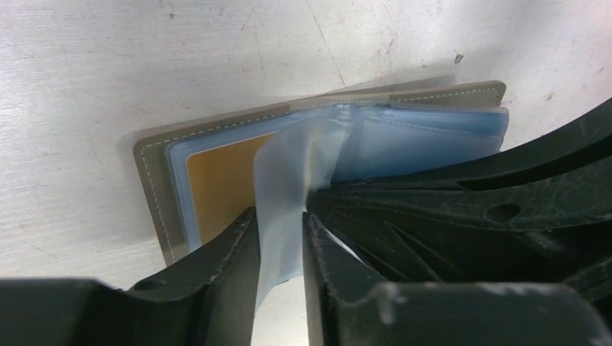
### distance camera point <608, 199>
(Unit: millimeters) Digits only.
93

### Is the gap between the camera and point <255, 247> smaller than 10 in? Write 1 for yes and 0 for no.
1

